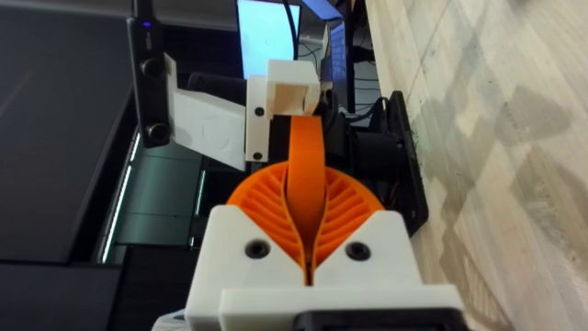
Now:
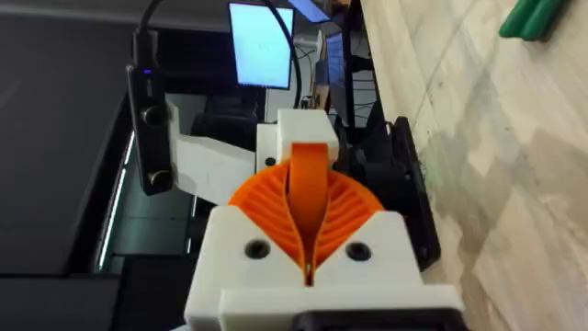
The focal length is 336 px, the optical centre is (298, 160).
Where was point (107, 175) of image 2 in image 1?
[113, 167]
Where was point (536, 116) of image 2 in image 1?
[516, 65]
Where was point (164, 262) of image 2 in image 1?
[166, 252]
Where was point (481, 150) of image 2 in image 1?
[468, 108]
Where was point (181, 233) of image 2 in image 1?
[185, 227]
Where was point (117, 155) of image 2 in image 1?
[122, 151]
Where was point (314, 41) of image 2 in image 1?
[320, 39]
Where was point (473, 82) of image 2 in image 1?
[462, 45]
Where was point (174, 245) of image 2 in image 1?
[177, 237]
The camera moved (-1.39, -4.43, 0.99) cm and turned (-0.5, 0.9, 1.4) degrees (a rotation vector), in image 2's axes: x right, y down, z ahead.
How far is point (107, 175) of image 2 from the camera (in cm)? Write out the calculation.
Match in image 1: (113, 167)
Lens distortion: small
Corrected for the turn = (113, 167) rotated by (0.5, -0.9, -1.4) degrees = (106, 169)
Parallax in y = 169 - 175 = -6 px, too small to triangulate
Estimated depth ≈ 267.2 cm
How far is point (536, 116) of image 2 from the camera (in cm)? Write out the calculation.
Match in image 1: (516, 65)
Lens distortion: small
Corrected for the turn = (516, 65) rotated by (0.5, -0.9, -1.4) degrees = (507, 58)
Parallax in y = 58 - 116 = -58 px
Pixels from centre = 58 - 160 = -102 px
Depth = (focal length · move down - pixels from centre · move ahead) / parallax = (336 · (-4.43) - (-102) · 0.99) / (-58) = (-1488.48 - (-100.98)) / (-58) = -1387.5 / (-58) = 23.9 cm
